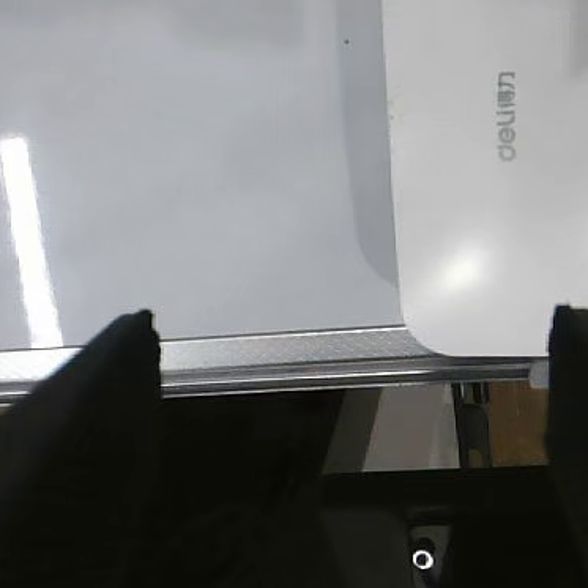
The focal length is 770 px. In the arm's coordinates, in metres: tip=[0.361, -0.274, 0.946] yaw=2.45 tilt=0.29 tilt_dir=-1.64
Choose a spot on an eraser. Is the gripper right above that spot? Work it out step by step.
Eraser: pixel (511, 103)
Spot straight below the gripper: (401, 221)
Offset right in the picture ≈ 0.029 m
Offset up in the picture ≈ 0.033 m
Picture right, in the arm's axes = (cos(yaw), sin(yaw)) = (cos(2.45), sin(2.45)) = (-0.770, 0.638)
Picture up, in the arm's axes = (-sin(yaw), cos(yaw)) = (-0.638, -0.770)
Move = offset right × picture right + offset up × picture up = 0.029 × (-0.770, 0.638) + 0.033 × (-0.638, -0.770) = (-0.043, -0.007) m
New position = tip + move = (0.361, -0.274) + (-0.043, -0.007) = (0.318, -0.281) m
Distance to move = √((-0.043)² + (-0.007)²) = 0.044 m
Lined up (within 0.02 m)? 0.044 ≥ 0.02, so no
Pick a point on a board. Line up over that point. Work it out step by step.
Board: pixel (166, 85)
Spot straight below the gripper: (401, 221)
Offset right in the picture ≈ -0.082 m
Offset up in the picture ≈ 0.035 m
Picture right, in the arm's axes = (cos(yaw), sin(yaw)) = (cos(2.45), sin(2.45)) = (-0.770, 0.638)
Picture up, in the arm's axes = (-sin(yaw), cos(yaw)) = (-0.638, -0.770)
Move = offset right × picture right + offset up × picture up = -0.082 × (-0.770, 0.638) + 0.035 × (-0.638, -0.770) = (0.041, -0.079) m
New position = tip + move = (0.361, -0.274) + (0.041, -0.079) = (0.402, -0.353) m
Distance to move = √(0.041² + (-0.079)²) = 0.089 m
Already lined up (within 0.02 m)? 0.089 ≥ 0.02, so no
